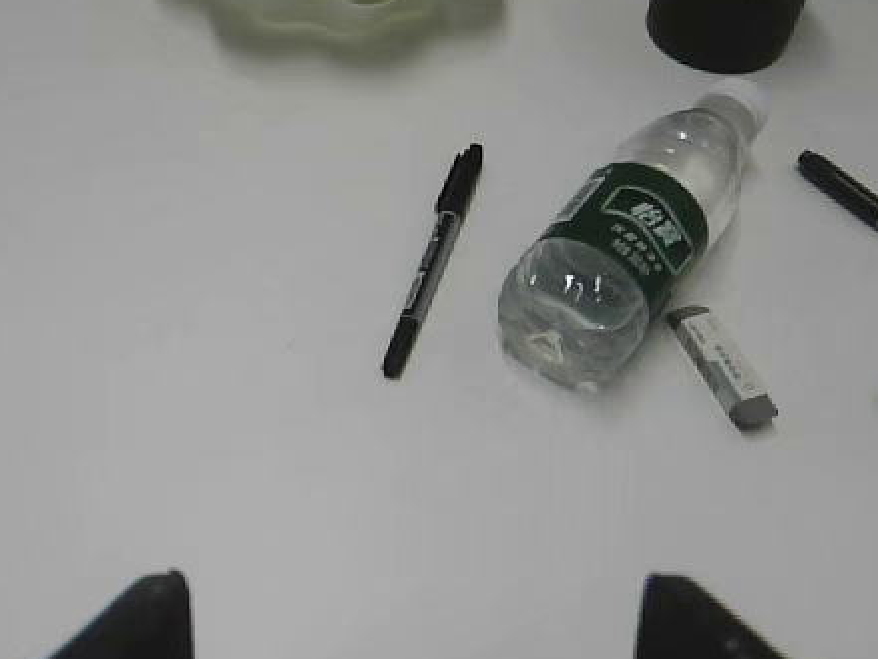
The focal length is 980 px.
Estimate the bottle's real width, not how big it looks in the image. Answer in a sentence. Side to side, the width of the bottle is about 0.06 m.
